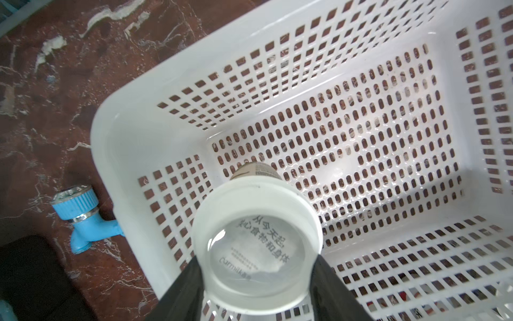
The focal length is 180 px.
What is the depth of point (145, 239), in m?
0.13
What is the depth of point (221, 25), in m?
0.20
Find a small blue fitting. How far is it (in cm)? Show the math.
Pixel: (73, 203)
Opposite edges: (73, 186), (96, 240)
Apparent span = sqrt((96 - 73)^2 + (240 - 186)^2) = 59 px
True span: about 6.9 cm
Distance from the camera = focal length * true span / apparent span = 180 * 6.9 / 59 = 21.1 cm
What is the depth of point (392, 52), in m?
0.19
